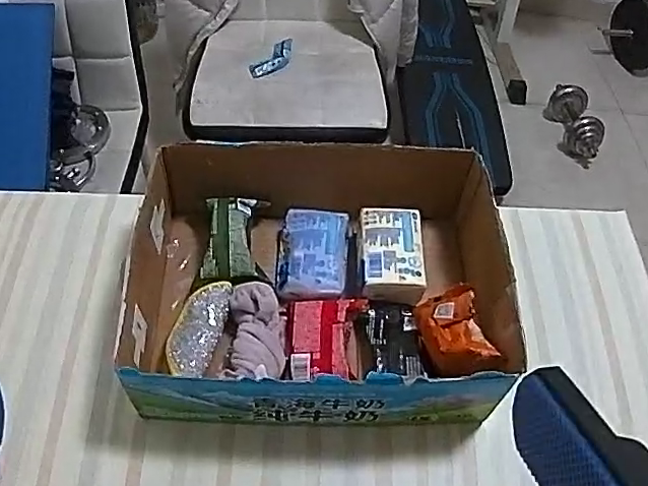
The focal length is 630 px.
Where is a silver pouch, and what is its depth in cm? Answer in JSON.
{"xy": [198, 335], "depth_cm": 52.5}
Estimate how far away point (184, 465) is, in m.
0.49
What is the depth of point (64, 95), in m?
1.17
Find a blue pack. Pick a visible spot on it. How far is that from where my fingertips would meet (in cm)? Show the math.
Where the fingertips would meet: pixel (248, 356), depth ≈ 13.1 cm
Blue pack: pixel (315, 251), depth ≈ 58.4 cm
Ahead = object depth − fingertip depth = 58.4 − 13.1 = 45.3 cm
Right of the fingertips ≈ 6.2 cm
Down from the fingertips ≈ 2.0 cm
Straight-line distance = √(ahead² + right² + down²) = √(45.3² + 6.2² + 2.0²) = 45.8 cm
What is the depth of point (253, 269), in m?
0.57
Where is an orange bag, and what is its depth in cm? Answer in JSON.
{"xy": [457, 332], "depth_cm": 48.3}
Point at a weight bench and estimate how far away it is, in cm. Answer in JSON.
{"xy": [455, 88], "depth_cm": 161.0}
